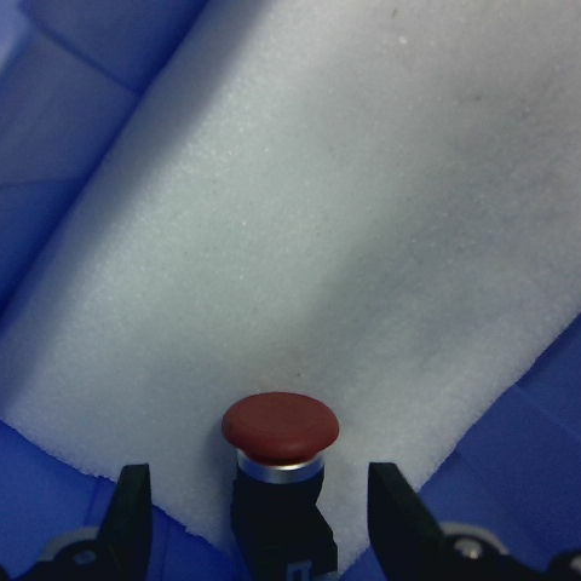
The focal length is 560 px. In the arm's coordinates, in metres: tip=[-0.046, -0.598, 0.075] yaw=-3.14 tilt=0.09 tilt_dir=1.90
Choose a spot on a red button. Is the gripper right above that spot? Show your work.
Red button: pixel (280, 426)
Going straight down, the gripper lands at: (251, 458)
Error right in the picture ≈ 0.010 m
Error up in the picture ≈ 0.008 m
Picture right, in the arm's axes = (cos(yaw), sin(yaw)) = (cos(-3.14), sin(-3.14)) = (-1.000, -0.002)
Picture up, in the arm's axes = (-sin(yaw), cos(yaw)) = (0.002, -1.000)
Move = error right × picture right + error up × picture up = 0.010 × (-1.000, -0.002) + 0.008 × (0.002, -1.000) = (-0.010, -0.008) m
Goal = tip + move = (-0.046, -0.598) + (-0.010, -0.008) = (-0.056, -0.606) m
Length of the move = √((-0.010)² + (-0.008)²) = 0.013 m
Lined up (within 0.02 m)? 0.013 < 0.02, so yes
